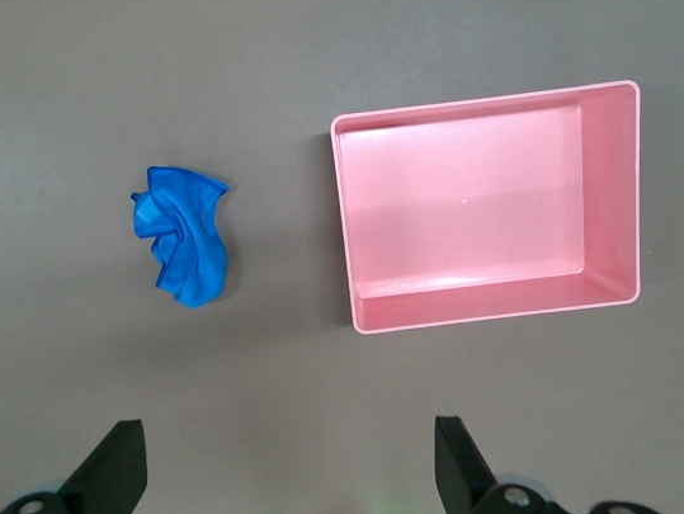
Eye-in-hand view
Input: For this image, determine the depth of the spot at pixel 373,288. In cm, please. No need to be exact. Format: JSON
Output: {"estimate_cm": 64}
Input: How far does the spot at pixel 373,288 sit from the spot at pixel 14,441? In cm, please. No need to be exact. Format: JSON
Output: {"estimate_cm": 55}
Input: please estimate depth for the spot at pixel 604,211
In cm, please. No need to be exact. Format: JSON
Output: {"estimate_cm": 59}
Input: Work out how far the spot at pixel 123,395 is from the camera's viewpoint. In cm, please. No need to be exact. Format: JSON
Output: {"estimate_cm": 67}
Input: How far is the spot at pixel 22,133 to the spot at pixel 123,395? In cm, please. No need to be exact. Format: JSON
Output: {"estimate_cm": 37}
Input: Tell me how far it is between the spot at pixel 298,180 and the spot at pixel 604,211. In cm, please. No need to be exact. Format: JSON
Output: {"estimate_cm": 37}
